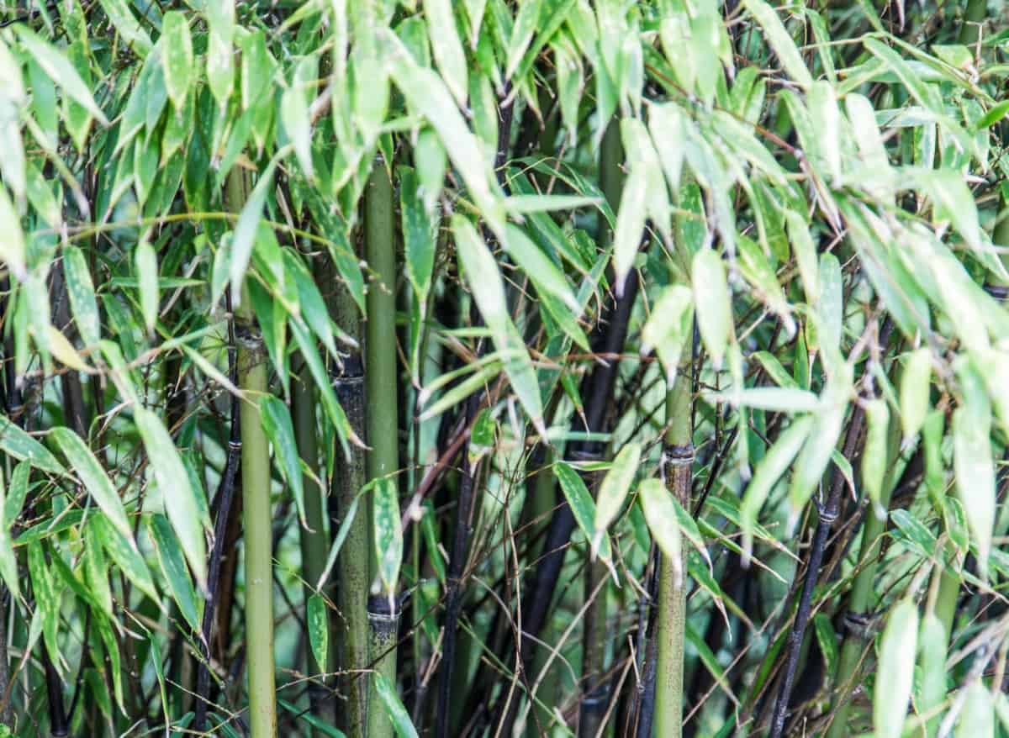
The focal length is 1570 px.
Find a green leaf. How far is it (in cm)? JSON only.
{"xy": [499, 317], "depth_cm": 77.8}
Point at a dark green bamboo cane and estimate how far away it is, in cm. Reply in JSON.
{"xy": [314, 522], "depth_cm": 115.6}
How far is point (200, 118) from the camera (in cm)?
86.4
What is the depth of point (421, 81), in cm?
76.5
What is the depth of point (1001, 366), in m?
0.752
